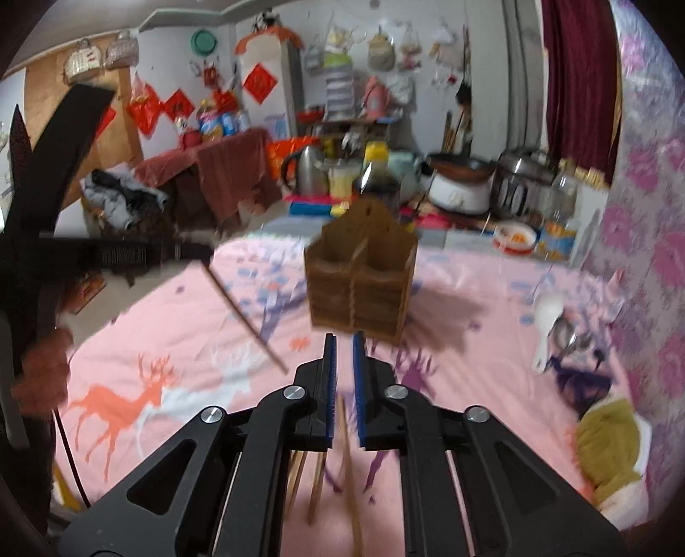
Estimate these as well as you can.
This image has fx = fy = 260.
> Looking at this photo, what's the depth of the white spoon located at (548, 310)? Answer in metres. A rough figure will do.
roughly 0.37 metres
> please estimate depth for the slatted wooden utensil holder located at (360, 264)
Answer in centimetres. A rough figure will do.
roughly 35 centimetres
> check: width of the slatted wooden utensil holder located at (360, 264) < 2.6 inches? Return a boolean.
false
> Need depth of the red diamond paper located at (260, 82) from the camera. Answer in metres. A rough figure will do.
roughly 1.93 metres
